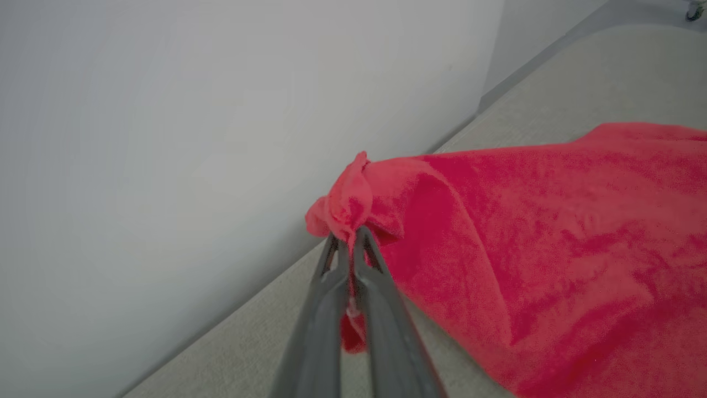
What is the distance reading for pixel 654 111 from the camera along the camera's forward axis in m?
0.261

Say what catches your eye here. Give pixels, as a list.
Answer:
- garment (552, 265)
